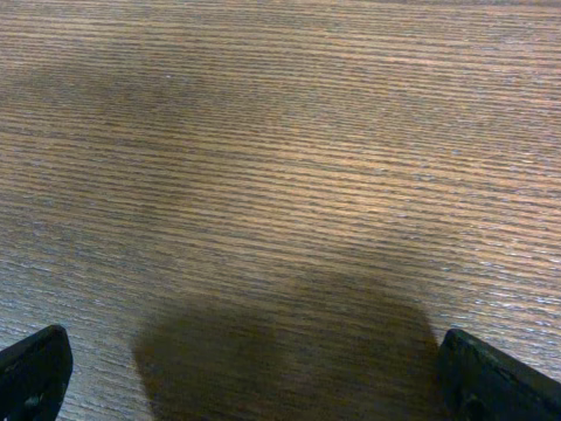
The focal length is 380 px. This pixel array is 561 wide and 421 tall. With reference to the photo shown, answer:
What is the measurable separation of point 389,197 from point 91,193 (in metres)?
0.10

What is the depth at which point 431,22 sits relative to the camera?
0.14 m

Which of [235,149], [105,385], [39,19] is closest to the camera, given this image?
[105,385]

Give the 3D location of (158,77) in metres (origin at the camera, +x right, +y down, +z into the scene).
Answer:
(-0.046, -0.050, 0.140)

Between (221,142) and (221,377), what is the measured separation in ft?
0.24

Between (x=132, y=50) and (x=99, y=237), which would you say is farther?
(x=132, y=50)

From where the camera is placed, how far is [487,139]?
0.411 feet

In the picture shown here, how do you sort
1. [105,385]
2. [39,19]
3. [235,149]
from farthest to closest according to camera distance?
[39,19] > [235,149] > [105,385]

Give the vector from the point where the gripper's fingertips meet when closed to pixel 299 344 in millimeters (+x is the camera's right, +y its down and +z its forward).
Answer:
(12, 3, 12)

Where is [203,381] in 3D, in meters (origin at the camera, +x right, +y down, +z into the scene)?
(-0.021, 0.047, 0.104)

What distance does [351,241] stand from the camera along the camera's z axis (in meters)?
0.12

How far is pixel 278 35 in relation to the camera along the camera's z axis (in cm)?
14.4

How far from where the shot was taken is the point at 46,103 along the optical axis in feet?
0.46

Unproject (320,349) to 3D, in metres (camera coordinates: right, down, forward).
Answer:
(0.011, 0.038, 0.106)

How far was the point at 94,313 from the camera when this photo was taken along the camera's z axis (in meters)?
0.11

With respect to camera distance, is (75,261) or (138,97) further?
(138,97)

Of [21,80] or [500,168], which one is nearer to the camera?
[500,168]

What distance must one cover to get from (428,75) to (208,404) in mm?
127

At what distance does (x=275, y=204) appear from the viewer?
0.12 meters

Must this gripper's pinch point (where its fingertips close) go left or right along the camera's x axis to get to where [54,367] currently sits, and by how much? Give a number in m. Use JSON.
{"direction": "left", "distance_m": 0.045}

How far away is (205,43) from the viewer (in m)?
0.14

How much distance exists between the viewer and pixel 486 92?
0.13 metres

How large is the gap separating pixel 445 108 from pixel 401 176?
0.098 ft

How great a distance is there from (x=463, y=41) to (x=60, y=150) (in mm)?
150

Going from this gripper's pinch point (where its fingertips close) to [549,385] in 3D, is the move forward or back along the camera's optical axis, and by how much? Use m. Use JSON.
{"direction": "back", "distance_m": 0.026}

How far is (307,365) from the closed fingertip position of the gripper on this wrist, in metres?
0.02

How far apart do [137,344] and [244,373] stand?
3.3 centimetres
